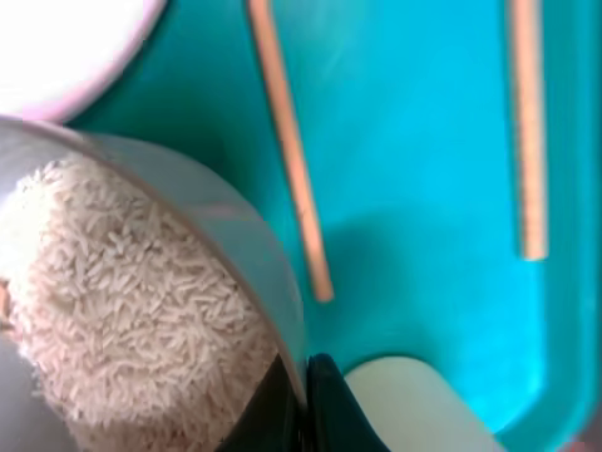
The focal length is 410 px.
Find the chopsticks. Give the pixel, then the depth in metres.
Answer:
(292, 165), 0.146 metres

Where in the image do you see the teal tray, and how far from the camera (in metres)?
(429, 151), 0.152 metres

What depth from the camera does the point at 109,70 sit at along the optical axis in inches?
4.90

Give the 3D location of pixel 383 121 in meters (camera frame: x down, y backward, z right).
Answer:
(-0.038, -0.146, 0.030)

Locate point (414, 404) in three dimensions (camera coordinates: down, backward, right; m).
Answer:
(0.067, -0.152, 0.043)

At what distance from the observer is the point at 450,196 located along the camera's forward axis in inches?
6.26

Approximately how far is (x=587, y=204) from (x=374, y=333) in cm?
9.8

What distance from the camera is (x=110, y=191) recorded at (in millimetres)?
123

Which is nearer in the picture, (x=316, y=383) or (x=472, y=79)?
(x=316, y=383)

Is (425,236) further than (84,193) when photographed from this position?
Yes

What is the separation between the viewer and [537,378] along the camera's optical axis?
19.9 centimetres

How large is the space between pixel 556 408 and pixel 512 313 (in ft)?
0.203

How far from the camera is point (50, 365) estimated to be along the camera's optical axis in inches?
5.19

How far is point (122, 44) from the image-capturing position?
0.121 meters

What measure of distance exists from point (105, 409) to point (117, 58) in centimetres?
11.0

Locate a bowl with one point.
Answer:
(238, 245)

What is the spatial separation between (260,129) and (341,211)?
0.142 feet

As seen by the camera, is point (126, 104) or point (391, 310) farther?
point (391, 310)

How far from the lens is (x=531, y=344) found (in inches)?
7.52

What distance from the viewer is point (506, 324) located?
185 mm
